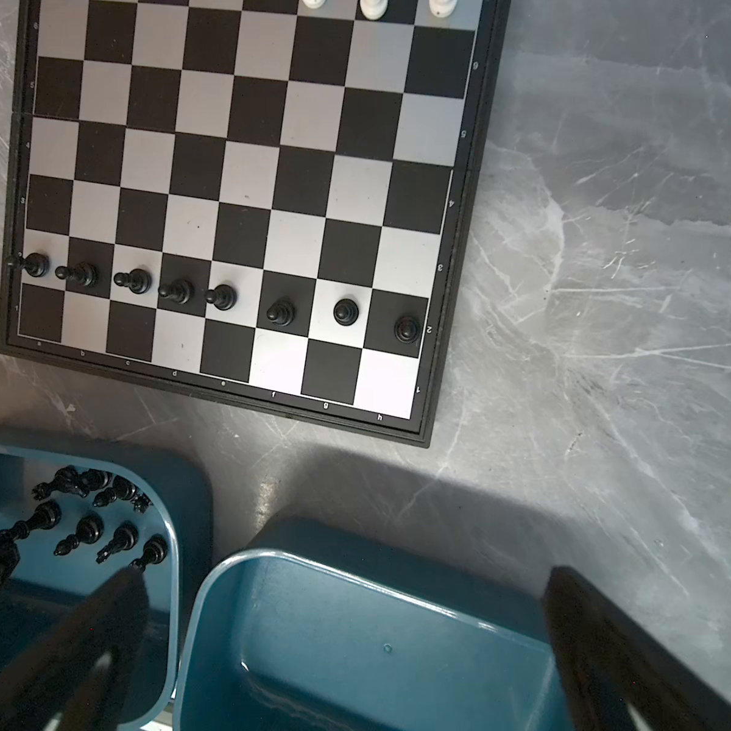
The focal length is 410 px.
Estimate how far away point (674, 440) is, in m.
0.25
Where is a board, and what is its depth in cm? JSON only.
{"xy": [250, 145], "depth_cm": 25.9}
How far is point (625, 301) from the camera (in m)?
0.25
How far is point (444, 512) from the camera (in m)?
0.28
